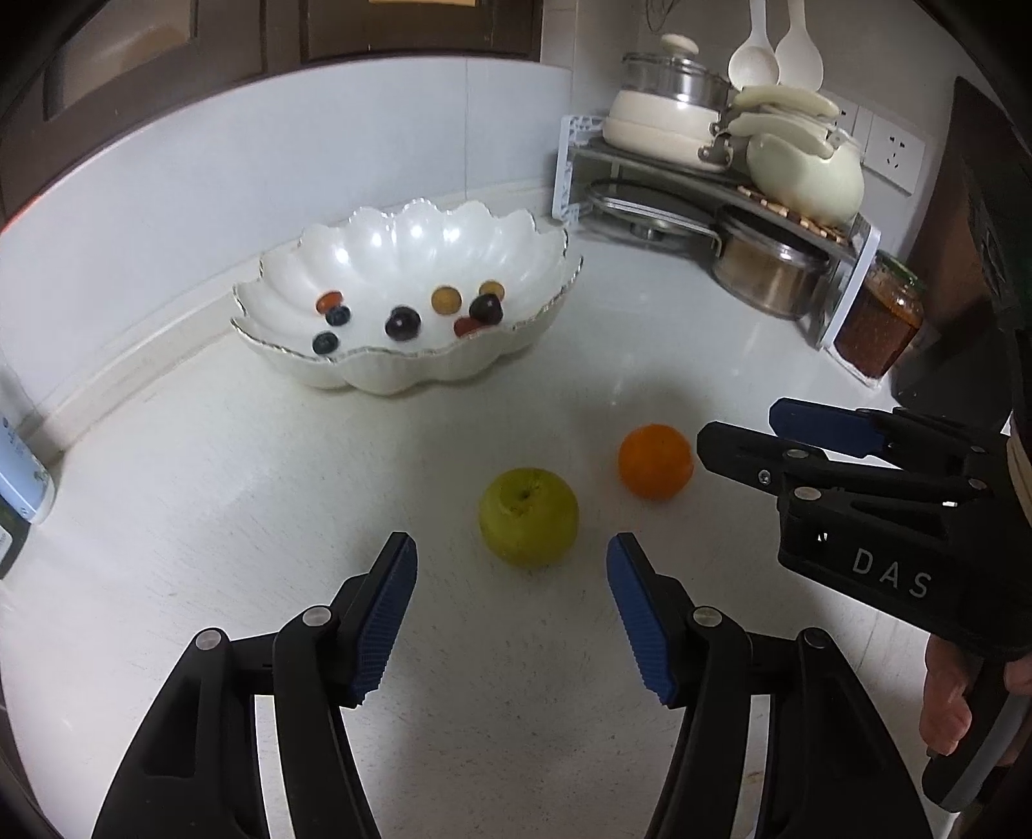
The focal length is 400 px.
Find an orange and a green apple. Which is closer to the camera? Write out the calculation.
Orange: pixel (657, 464), depth ≈ 20.6 cm
Green apple: pixel (528, 508), depth ≈ 17.2 cm
Comparison: 17.2 < 20.6
Closer: green apple
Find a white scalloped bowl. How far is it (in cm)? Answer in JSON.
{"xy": [385, 260], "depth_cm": 37.3}
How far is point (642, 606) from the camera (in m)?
0.084
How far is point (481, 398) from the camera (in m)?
0.276
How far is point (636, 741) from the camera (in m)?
0.139
